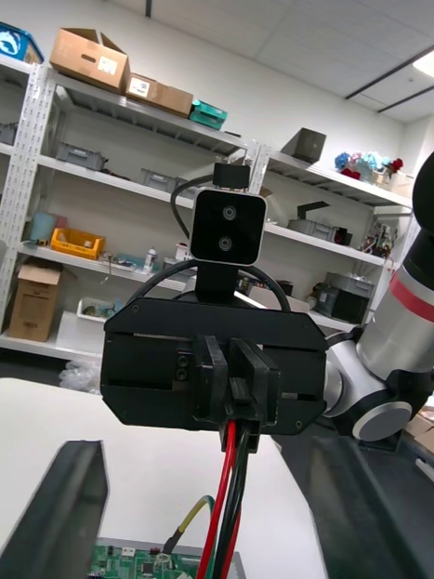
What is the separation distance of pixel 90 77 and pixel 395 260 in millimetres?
2662

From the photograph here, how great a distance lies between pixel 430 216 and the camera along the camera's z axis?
34.2 centimetres

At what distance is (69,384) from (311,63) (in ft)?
9.150

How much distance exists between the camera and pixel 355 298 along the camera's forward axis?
302.4 centimetres

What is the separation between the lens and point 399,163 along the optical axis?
2.949 metres

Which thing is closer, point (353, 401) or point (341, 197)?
point (353, 401)

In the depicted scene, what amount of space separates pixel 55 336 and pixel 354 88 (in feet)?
9.731

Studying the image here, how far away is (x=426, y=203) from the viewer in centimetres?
34.8

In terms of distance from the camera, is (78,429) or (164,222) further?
(164,222)

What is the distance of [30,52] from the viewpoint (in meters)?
2.302

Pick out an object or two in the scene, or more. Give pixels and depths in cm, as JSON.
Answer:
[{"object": "board", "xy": [136, 560], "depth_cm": 35.9}]

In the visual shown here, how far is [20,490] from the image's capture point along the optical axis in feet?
1.918

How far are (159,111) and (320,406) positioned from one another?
2532 millimetres

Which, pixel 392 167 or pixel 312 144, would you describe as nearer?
pixel 312 144

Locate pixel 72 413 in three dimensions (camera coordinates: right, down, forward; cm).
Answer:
(-33.5, 28.8, 84.7)

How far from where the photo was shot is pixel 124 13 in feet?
8.328

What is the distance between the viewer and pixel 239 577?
36.3 cm

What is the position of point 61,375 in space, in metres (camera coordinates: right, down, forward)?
(-1.052, 0.586, 2.463)
